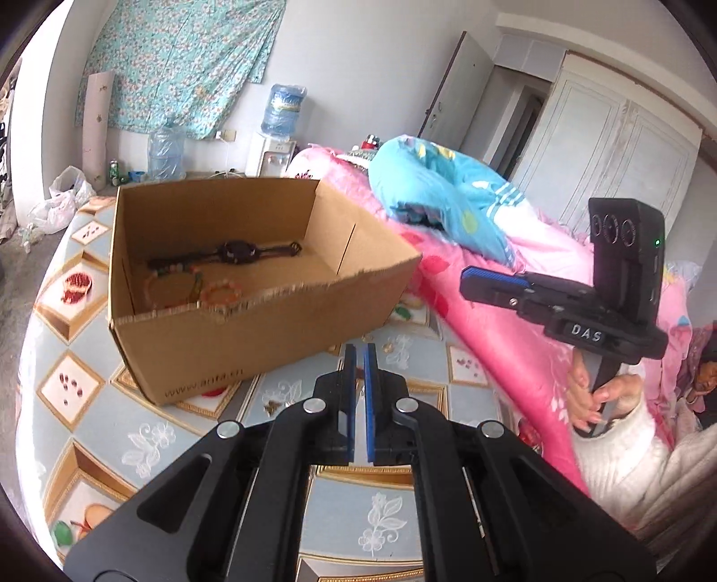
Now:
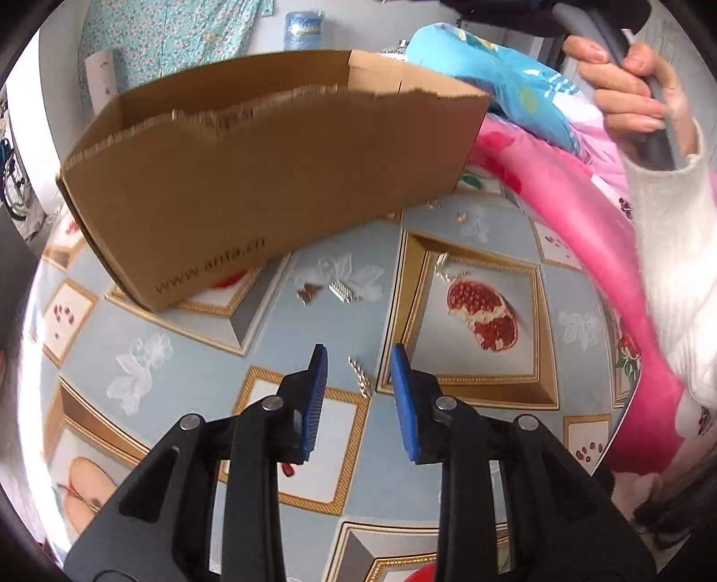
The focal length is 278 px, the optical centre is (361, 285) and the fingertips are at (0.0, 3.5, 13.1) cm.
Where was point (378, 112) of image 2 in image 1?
[330, 292]
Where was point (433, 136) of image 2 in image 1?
[369, 297]
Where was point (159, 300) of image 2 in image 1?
[164, 400]
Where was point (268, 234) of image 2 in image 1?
[245, 366]
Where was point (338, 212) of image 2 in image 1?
[294, 351]
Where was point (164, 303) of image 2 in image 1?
[166, 401]
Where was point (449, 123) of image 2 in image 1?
[385, 285]
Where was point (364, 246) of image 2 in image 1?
[311, 373]
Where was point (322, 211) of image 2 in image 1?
[284, 352]
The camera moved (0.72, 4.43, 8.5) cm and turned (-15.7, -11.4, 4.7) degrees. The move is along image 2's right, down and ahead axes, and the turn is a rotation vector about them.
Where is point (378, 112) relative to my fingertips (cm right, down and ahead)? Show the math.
In image 1: (330, 292)
Lens distortion: too large to triangulate
Depth ≈ 13.6 cm
Right of the camera ≈ 1.0 cm
Down from the camera ≈ -9.9 cm
Offset = (right, down, depth) - fingertips = (1.0, -9.9, 13.6) - (0.0, 3.5, 13.1) = (1.0, -13.4, 0.5) cm
Between the fingers? no
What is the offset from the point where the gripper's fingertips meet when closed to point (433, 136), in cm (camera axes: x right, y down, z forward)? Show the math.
In image 1: (369, 297)
Lens distortion: too large to triangulate
Depth ≈ 18.0 cm
Right of the camera ≈ 5.3 cm
Down from the camera ≈ -11.1 cm
Offset = (right, down, depth) - fingertips = (5.3, -11.1, 18.0) - (0.0, 3.5, 13.1) = (5.3, -14.6, 4.9) cm
Between the fingers? no
